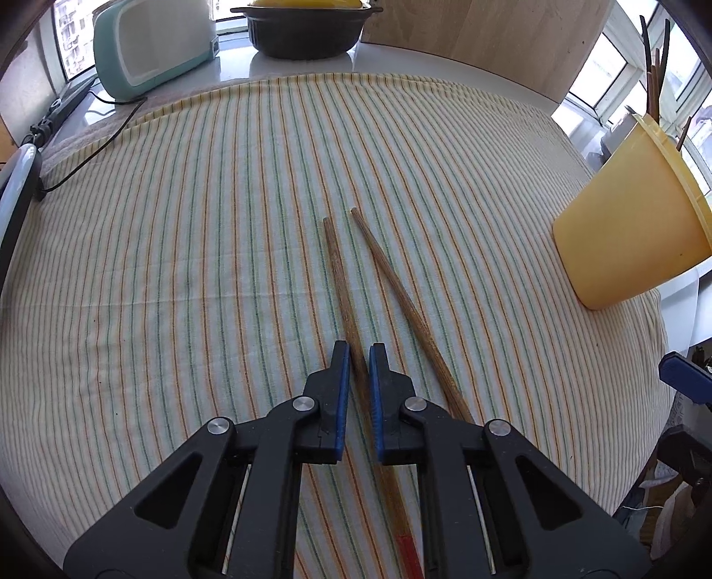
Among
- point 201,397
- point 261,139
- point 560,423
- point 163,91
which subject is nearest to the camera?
point 201,397

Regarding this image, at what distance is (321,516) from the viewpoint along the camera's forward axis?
9.0cm

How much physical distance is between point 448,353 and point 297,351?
0.250 feet

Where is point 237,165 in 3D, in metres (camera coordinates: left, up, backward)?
(0.078, 0.077, -0.157)

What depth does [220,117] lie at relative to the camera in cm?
17.5

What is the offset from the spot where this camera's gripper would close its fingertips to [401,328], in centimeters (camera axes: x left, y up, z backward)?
(-2.2, 1.2, -0.5)

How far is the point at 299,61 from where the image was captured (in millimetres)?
245

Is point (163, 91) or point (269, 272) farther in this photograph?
point (163, 91)

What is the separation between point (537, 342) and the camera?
14.7 centimetres

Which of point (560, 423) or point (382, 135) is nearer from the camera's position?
point (560, 423)

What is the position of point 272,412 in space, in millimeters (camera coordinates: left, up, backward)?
(26, -40, -74)

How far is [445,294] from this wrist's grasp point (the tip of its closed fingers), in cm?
6.0

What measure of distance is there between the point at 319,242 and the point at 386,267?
1.50 inches

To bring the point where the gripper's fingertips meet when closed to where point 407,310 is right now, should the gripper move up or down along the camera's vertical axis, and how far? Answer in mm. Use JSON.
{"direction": "up", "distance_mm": 20}

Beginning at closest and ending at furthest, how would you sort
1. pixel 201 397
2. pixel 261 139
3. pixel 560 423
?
pixel 201 397 → pixel 560 423 → pixel 261 139

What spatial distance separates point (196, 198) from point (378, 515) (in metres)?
0.200

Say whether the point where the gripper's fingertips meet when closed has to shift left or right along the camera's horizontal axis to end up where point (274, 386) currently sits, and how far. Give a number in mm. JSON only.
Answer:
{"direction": "left", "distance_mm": 36}

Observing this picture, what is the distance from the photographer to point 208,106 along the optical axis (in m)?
0.180

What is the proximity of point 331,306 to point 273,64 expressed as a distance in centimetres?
29.8

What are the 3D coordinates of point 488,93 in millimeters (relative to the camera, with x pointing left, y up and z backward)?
(-184, 263, -283)

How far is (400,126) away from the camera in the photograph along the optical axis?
20.4 cm

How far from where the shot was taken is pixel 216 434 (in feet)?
0.201

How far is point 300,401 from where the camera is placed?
8.0 cm

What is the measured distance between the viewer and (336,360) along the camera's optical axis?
107mm

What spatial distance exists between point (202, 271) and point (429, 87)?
0.296m

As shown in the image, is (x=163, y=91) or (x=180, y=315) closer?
(x=180, y=315)

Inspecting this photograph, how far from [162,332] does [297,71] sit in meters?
0.285
